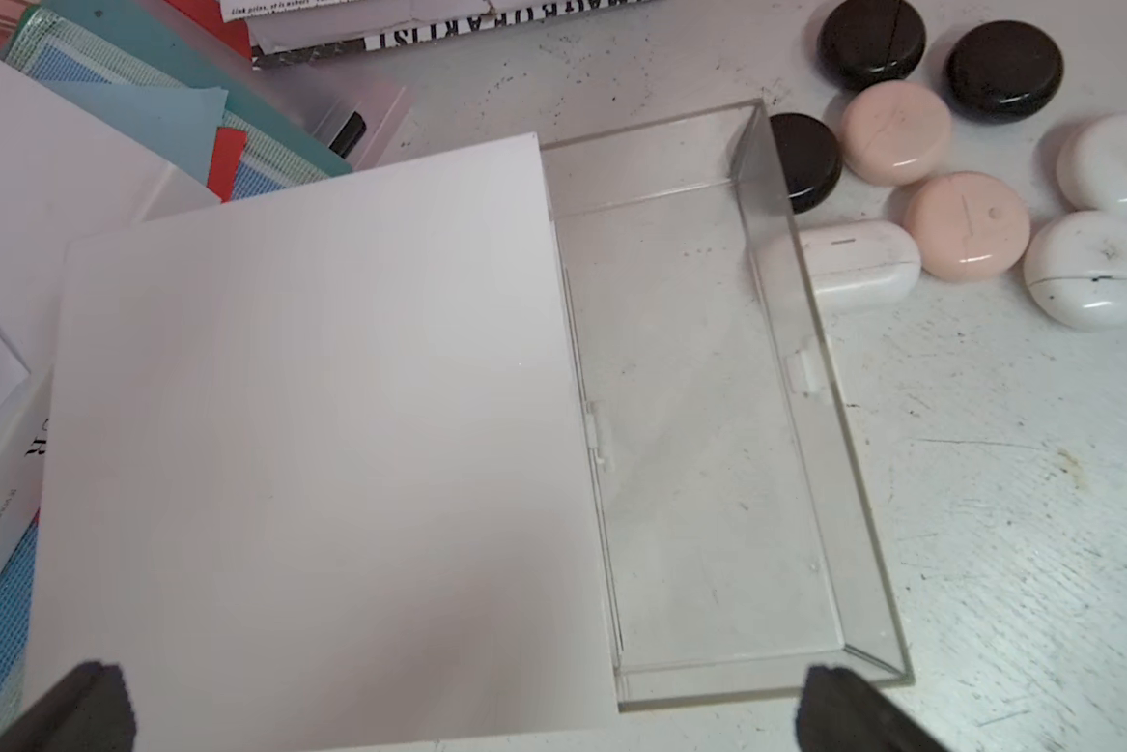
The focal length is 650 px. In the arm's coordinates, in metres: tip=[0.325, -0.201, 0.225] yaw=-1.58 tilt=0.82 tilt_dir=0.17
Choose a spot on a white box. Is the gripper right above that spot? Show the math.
White box: at (4, 172)
Spot straight below the gripper: (546, 652)
Error right in the image ≈ -0.269 m
Error up in the image ≈ 0.194 m
Image right, in the arm's axes = (cos(yaw), sin(yaw)) = (cos(-1.58), sin(-1.58)) = (-0.009, -1.000)
Image up, in the arm's axes = (-sin(yaw), cos(yaw)) = (1.000, -0.009)
Move = error right × image right + error up × image up = -0.269 × (-0.009, -1.000) + 0.194 × (1.000, -0.009) = (0.196, 0.267) m
Target = tip + move = (0.325, -0.201) + (0.196, 0.267) = (0.521, 0.066) m
Distance to move = √(0.196² + 0.267²) = 0.331 m
Lined up (within 0.02 m)? 0.331 ≥ 0.02, so no
